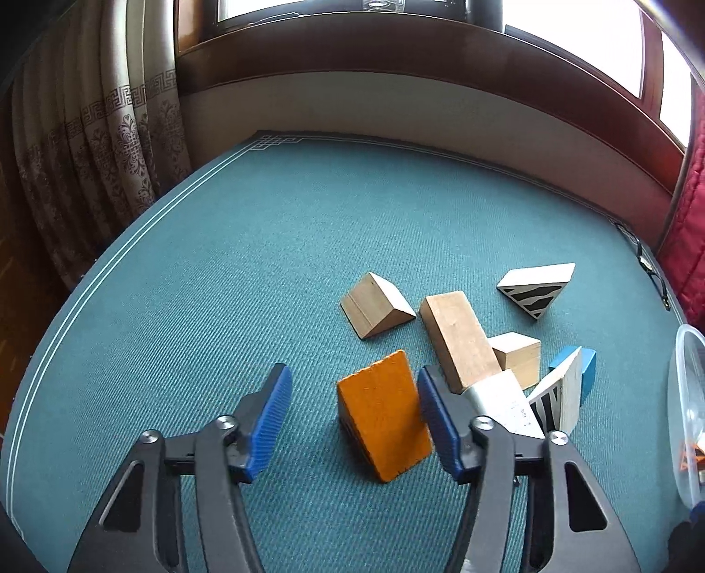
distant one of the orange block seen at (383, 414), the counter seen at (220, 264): The counter.
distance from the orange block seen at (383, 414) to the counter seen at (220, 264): 163mm.
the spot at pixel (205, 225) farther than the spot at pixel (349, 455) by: 115mm.
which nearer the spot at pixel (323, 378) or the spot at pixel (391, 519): The spot at pixel (391, 519).
